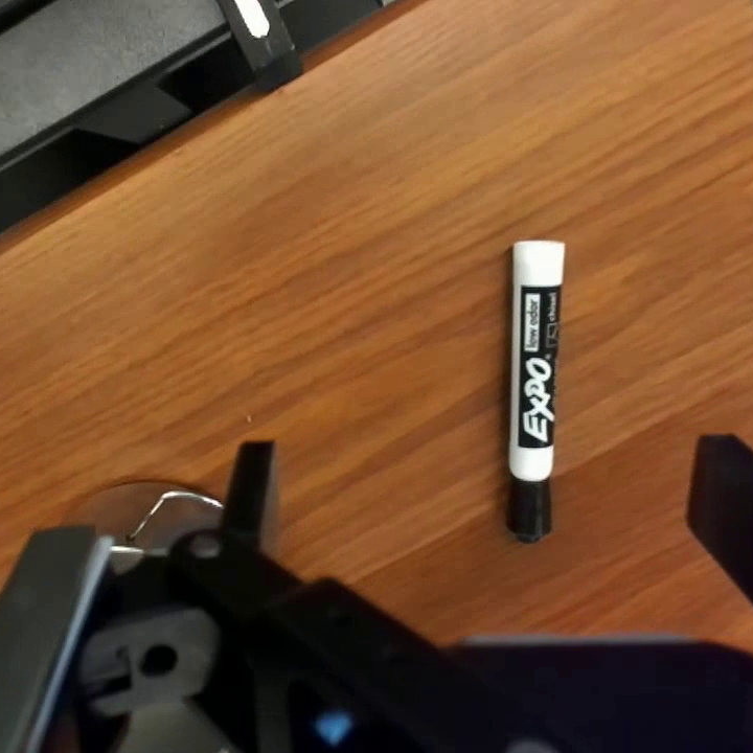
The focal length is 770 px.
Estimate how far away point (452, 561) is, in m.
0.332
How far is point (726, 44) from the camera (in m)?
0.284
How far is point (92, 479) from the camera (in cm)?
31.8
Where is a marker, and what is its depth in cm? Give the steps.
Position in the image: (538, 254)
Edges: (532, 542), (538, 241)
Apparent span = sqrt((538 - 532)**2 + (542 - 241)**2) = 301 px
Physical span ~ 12.3 cm
Distance = focal length * physical span / apparent span = 770 * 12.3 / 301 = 31.5 cm
